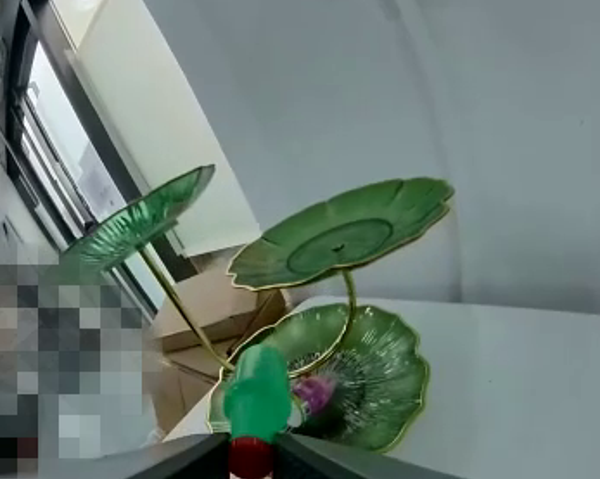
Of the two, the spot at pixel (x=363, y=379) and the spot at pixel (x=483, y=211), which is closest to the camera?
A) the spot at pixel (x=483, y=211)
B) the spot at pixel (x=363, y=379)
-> B
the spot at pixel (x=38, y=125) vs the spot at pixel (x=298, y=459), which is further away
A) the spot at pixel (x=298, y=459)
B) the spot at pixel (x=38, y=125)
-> B
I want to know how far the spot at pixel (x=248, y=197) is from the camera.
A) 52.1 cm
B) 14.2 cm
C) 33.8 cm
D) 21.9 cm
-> A
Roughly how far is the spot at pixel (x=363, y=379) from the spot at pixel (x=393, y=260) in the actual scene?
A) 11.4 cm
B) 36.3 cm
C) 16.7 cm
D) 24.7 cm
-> D
